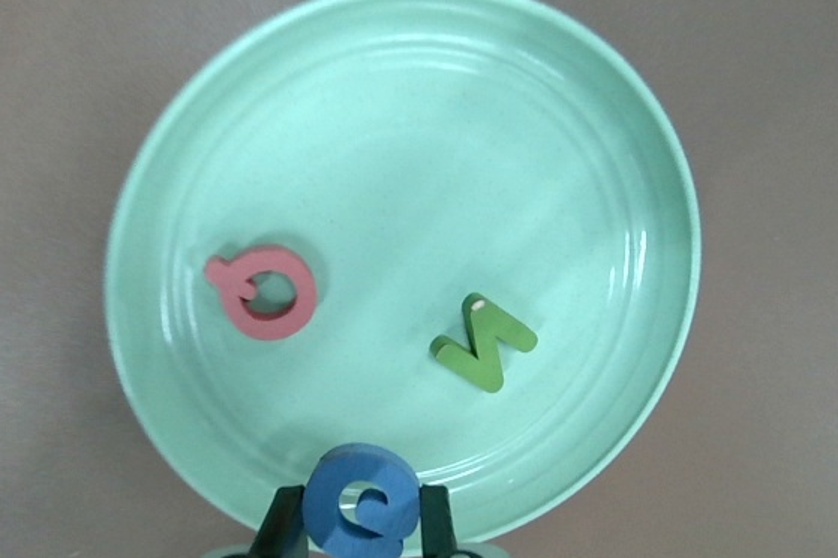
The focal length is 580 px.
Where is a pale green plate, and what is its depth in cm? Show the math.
Pixel: (396, 107)
Edges: (108, 239), (699, 275)
Size in the image = sqrt((699 - 108)^2 + (275 - 239)^2) = 592 px
Actual size ≈ 19.2 cm
Distance = focal length * actual size / size in the image = 580 * 19.2 / 592 = 18.8 cm
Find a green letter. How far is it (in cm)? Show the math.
Pixel: (484, 345)
Edges: (459, 376), (507, 313)
Size in the image = sqrt((507 - 459)^2 + (376 - 313)^2) = 79 px
Actual size ≈ 3.0 cm
Distance = focal length * actual size / size in the image = 580 * 3.0 / 79 = 22.0 cm
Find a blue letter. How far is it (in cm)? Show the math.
Pixel: (362, 501)
Edges: (332, 557), (391, 452)
Size in the image = sqrt((391 - 332)^2 + (557 - 452)^2) = 120 px
Actual size ≈ 3.1 cm
Distance = focal length * actual size / size in the image = 580 * 3.1 / 120 = 15.0 cm
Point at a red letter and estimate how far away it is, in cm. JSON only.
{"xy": [267, 293], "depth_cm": 20.1}
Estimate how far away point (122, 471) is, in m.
0.221
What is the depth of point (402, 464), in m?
0.151
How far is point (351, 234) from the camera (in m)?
0.201
